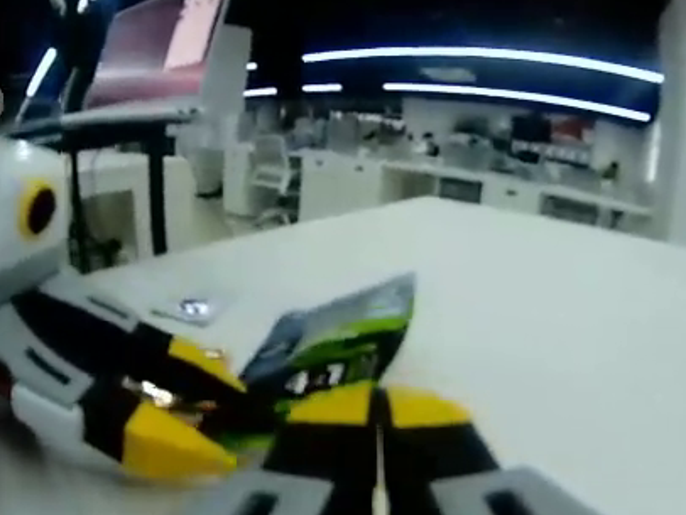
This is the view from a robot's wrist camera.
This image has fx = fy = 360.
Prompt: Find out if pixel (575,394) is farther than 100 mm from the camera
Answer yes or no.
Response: Yes

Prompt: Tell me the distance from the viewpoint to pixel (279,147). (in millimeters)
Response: It's about 3264 mm away.

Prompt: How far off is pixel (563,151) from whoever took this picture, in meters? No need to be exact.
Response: It's 3.92 m away.

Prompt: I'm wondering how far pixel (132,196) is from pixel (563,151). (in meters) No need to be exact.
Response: About 4.80 m apart.

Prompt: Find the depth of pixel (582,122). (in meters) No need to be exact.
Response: 3.70 m or so.

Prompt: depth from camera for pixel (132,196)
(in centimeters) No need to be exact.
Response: 161 cm or so.

